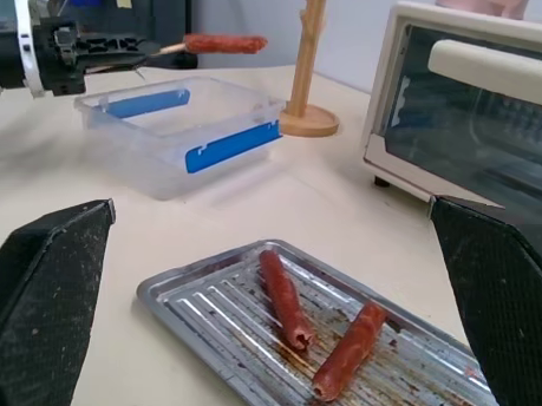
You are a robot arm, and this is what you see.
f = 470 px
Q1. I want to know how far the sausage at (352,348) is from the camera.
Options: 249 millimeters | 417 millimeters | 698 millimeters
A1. 249 millimeters

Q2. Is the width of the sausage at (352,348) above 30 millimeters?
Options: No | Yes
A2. No

